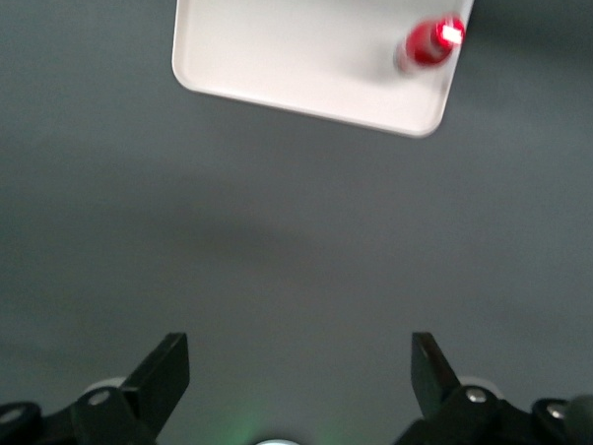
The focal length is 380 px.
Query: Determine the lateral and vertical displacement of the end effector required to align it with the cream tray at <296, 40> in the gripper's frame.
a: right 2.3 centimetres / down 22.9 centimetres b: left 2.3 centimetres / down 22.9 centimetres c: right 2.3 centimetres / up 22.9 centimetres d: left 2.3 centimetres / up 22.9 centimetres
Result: d
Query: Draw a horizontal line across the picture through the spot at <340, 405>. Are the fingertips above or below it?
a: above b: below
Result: a
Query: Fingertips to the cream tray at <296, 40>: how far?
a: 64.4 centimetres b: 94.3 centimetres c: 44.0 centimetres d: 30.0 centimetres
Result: c
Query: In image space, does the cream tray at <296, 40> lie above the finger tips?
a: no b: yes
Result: b
